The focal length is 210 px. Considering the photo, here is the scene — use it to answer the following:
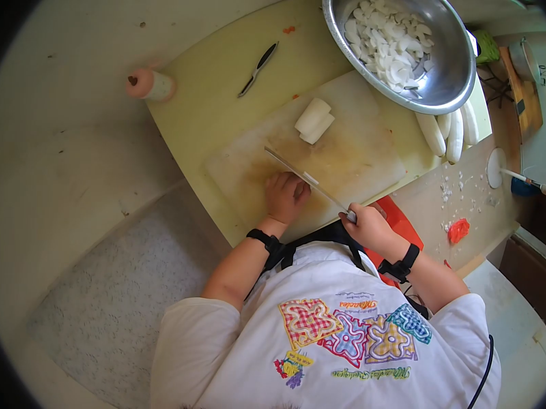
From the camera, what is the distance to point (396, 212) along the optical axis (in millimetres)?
929

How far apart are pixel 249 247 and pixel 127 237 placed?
46.1 centimetres

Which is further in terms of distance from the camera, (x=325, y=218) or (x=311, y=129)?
(x=325, y=218)

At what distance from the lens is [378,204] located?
97.1 centimetres

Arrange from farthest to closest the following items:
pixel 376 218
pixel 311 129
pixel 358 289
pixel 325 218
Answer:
pixel 325 218, pixel 311 129, pixel 376 218, pixel 358 289

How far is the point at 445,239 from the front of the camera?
145.5cm

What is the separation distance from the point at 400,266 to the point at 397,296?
9.7 cm

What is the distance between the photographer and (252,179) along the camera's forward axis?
493mm

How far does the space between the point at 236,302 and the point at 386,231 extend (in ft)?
1.043

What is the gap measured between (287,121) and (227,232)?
1.100 ft

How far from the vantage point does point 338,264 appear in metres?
0.360

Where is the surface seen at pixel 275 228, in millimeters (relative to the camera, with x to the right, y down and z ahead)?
(5, 52, 456)

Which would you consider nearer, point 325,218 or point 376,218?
point 376,218

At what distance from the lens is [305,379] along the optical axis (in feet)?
0.501

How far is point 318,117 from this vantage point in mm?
399

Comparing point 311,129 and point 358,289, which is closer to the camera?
point 358,289

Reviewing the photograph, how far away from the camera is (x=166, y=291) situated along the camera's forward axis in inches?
24.25

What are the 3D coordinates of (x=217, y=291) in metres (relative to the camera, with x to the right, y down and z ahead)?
(-0.101, 0.154, 0.342)

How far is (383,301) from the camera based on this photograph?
0.244 meters

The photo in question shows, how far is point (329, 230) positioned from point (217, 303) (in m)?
0.360

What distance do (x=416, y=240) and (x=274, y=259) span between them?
81.5 cm

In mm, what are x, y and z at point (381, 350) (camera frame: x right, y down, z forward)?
(119, 166, 170)

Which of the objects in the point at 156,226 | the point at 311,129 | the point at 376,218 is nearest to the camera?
the point at 376,218
